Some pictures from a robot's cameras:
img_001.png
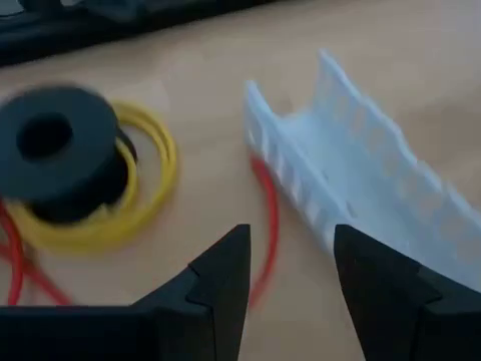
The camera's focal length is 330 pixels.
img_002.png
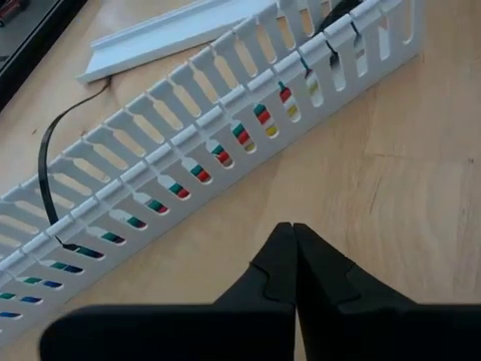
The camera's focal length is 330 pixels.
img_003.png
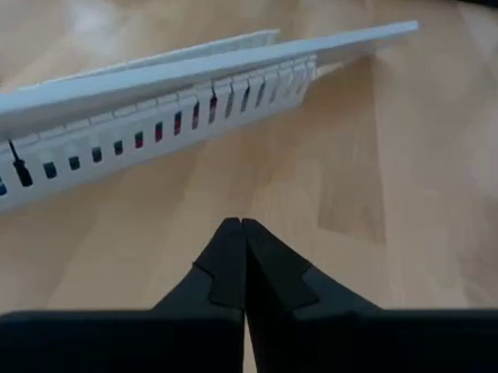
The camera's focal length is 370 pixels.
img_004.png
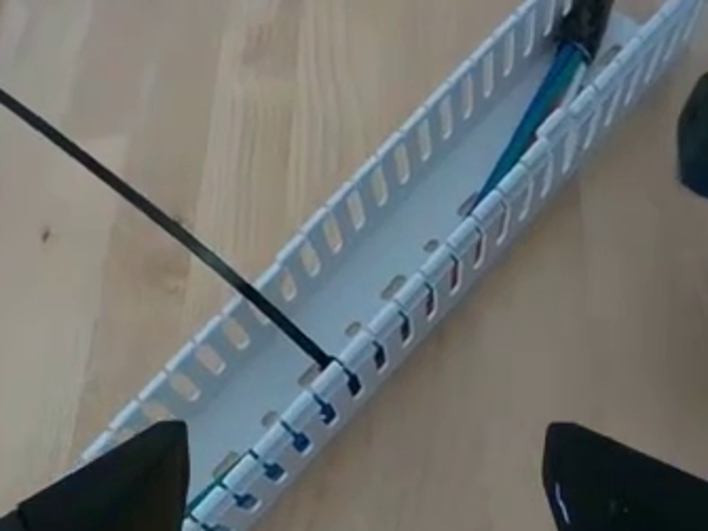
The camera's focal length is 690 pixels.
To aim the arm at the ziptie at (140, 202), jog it 9.6 cm left and 0.1 cm up.
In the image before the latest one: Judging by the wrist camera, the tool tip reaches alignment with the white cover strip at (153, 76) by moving up.
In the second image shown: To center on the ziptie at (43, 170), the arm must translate left.
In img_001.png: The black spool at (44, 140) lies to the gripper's left.
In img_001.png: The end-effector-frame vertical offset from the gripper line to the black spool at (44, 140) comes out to 1.9 cm up.
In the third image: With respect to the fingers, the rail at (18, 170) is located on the left.
